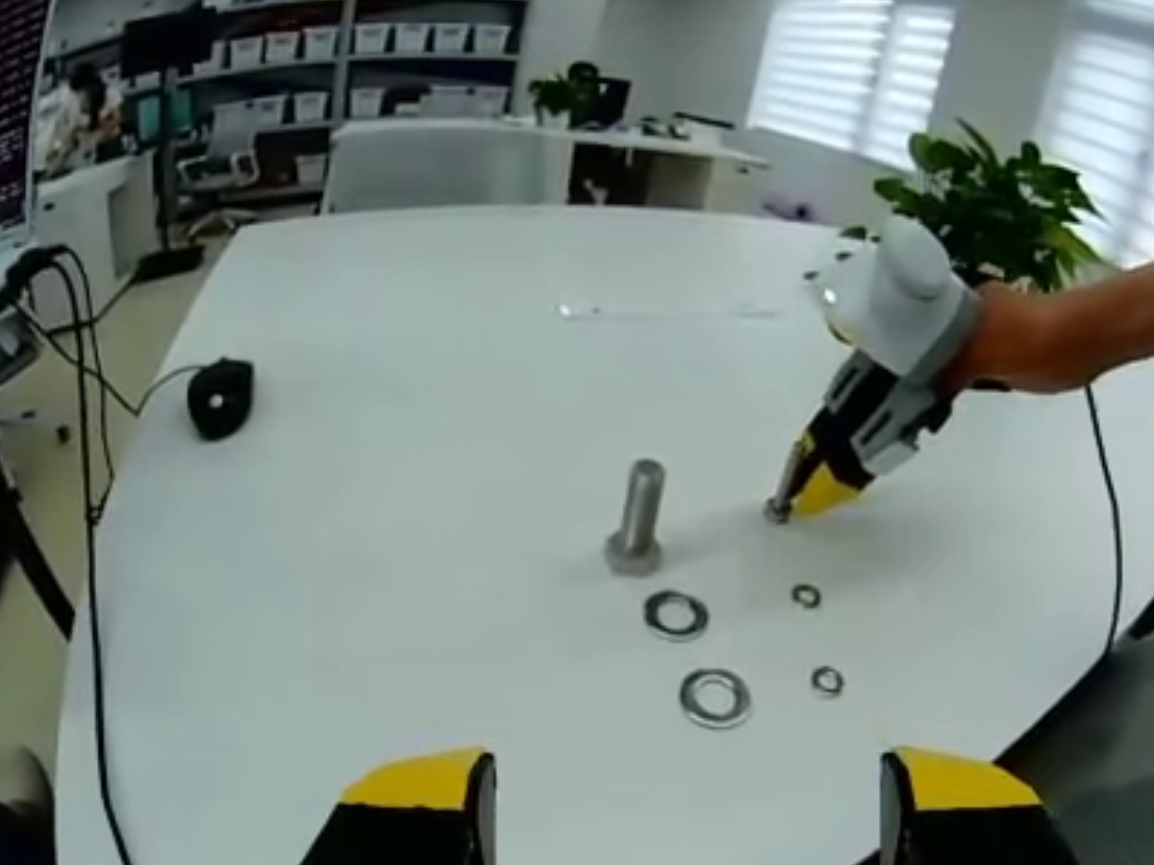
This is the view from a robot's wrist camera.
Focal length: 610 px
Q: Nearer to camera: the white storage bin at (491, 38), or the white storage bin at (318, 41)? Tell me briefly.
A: The white storage bin at (318, 41), I think.
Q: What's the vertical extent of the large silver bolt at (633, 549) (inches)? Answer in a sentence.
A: It stands 2.6 inches high.
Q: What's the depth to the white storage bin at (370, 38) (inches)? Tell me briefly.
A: Approximately 116.2 inches.
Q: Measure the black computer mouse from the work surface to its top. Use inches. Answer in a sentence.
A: Its top is 1.4 inches up.
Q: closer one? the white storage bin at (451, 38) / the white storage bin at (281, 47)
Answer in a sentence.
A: The white storage bin at (281, 47) is closer.
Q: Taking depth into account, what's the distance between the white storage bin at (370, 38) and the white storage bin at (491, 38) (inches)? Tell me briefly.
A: About 34.7 inches.
